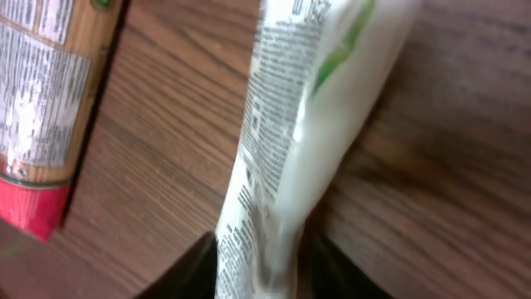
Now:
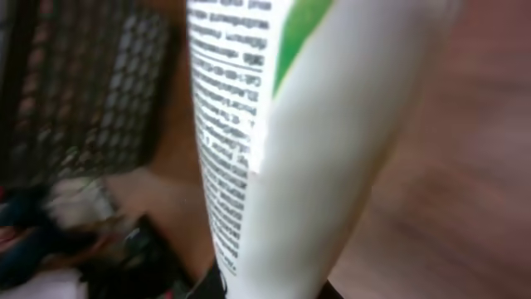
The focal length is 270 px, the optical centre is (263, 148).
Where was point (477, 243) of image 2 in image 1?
[363, 259]
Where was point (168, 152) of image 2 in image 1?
out of view
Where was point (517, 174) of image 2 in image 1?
[448, 116]
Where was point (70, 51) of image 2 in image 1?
out of view
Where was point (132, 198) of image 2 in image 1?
out of view
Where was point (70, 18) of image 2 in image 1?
out of view
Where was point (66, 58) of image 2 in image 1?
out of view
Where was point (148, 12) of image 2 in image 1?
out of view
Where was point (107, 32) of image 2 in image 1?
out of view
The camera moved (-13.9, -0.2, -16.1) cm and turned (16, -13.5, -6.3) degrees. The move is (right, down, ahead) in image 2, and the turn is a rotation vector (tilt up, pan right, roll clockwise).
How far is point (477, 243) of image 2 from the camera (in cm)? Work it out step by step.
In image 1: (363, 259)
Lens distortion: small
With the camera's turn undone = (363, 259) rotated by (-16, 13.5, 6.3) degrees = (452, 407)
Shift in y = 407 − 243 = 164 px
Pixels from centre = 407 − 148 = 259 px
Depth = (focal length × move down − pixels from centre × move ahead) / shift = (270 × (-0.2) − 259 × (-16.1)) / 164 = (-54 − (-4169.9)) / 164 = 4115.9 / 164 = 25.1 cm
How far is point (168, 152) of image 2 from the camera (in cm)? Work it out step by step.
In image 1: out of view, so can't triangulate
Estimated depth ≈ 57.7 cm
